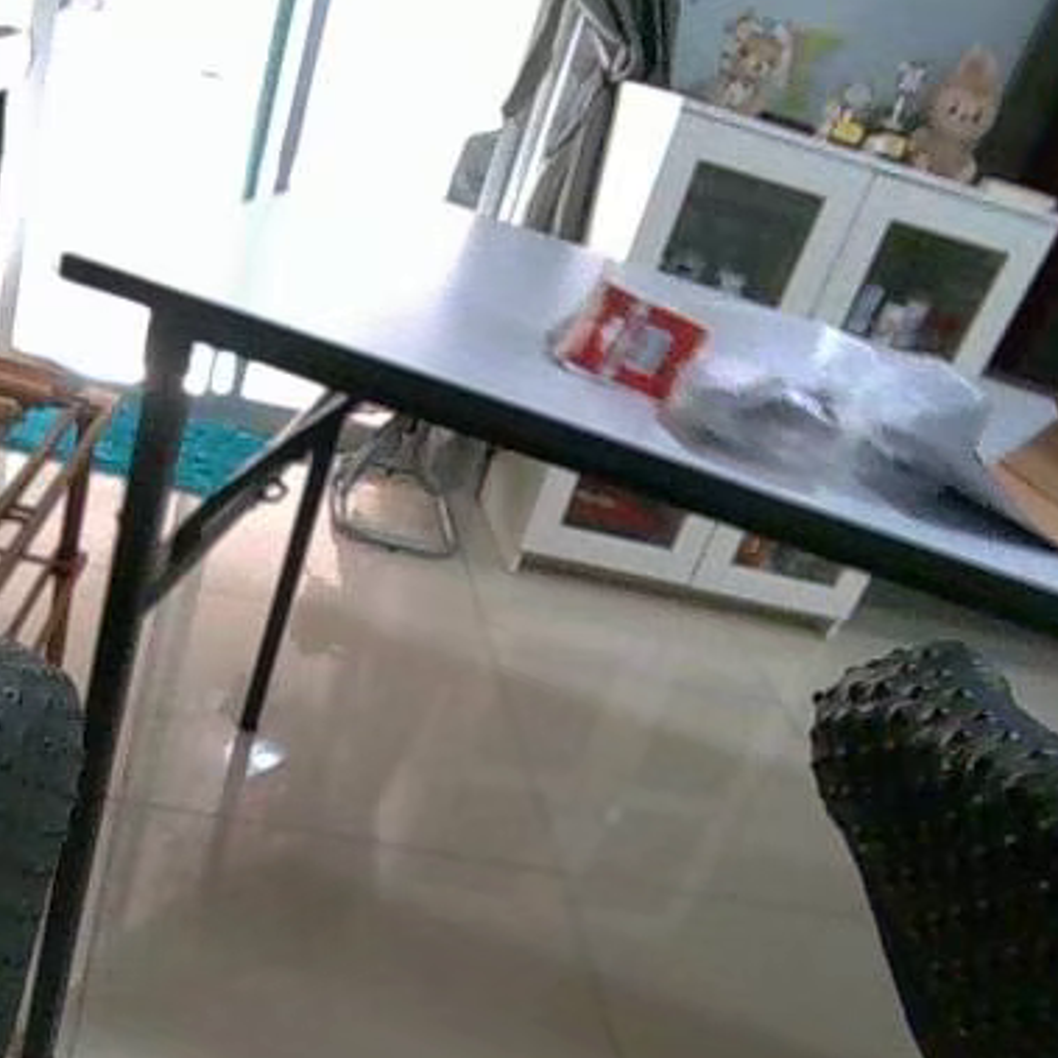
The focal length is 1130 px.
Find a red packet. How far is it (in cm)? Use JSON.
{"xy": [623, 339], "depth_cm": 65.8}
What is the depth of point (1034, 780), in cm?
7.5
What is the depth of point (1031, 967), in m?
0.071
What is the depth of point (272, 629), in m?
1.313
